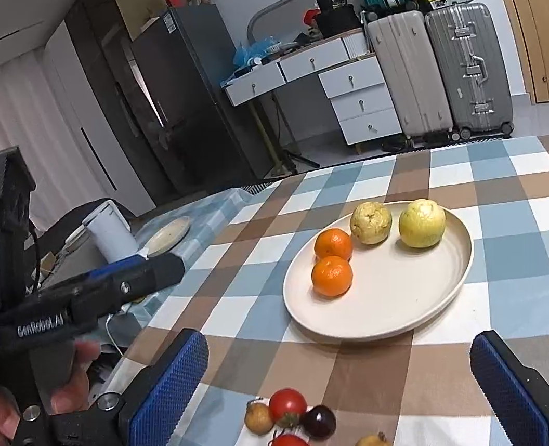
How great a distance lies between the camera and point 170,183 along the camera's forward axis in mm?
2822

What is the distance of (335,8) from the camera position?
1.442 meters

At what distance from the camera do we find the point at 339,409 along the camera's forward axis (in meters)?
0.211

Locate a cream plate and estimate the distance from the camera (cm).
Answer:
[408,302], 26.1 cm

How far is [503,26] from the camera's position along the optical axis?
4.421ft

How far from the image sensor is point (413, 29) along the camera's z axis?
1.290 metres

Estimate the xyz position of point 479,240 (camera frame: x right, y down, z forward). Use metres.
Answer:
(0.210, 0.016, 0.281)

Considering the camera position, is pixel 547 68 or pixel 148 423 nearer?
pixel 148 423

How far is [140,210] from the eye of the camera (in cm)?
326.9

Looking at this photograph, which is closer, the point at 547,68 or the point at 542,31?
the point at 542,31

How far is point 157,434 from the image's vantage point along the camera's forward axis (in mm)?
72

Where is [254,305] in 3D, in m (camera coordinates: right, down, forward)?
(-0.026, 0.098, 0.376)

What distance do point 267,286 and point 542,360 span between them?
0.314 meters

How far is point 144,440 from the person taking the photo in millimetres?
66

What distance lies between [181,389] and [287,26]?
7.697 ft

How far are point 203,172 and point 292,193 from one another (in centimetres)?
200.4

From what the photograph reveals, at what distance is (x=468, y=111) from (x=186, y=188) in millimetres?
2239

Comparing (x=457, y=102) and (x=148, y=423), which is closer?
(x=148, y=423)
